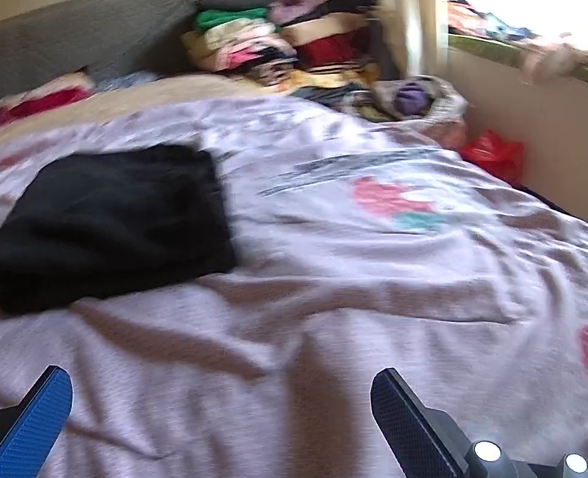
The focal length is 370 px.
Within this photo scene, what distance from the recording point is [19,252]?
20.8 centimetres

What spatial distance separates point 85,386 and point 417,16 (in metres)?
1.958

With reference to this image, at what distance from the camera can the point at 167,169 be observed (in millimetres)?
316

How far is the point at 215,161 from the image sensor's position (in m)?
0.373

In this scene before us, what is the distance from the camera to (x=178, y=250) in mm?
251

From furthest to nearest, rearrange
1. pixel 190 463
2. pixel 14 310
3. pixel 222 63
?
pixel 222 63
pixel 14 310
pixel 190 463

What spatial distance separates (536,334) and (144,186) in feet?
1.041

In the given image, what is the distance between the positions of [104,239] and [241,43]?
162.2 centimetres

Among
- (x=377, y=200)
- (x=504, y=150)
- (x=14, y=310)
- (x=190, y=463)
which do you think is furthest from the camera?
(x=504, y=150)

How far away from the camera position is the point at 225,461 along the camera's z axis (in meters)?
0.151

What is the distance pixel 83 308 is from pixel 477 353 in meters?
0.257

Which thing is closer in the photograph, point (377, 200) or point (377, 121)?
point (377, 200)

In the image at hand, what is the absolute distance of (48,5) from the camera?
1.544 metres

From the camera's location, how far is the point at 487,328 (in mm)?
212

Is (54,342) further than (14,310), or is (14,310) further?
(14,310)

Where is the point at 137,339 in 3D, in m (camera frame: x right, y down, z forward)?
(-0.093, 0.060, 0.202)

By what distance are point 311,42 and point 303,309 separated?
1.752 meters

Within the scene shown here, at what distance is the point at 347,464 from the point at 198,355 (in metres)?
0.102

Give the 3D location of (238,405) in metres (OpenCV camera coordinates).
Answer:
(-0.027, 0.085, 0.175)

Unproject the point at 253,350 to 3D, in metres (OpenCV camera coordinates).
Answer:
(-0.022, 0.062, 0.200)

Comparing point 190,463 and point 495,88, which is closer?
point 190,463

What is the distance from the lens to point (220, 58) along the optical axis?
1.574 meters

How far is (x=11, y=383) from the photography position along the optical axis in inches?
6.28
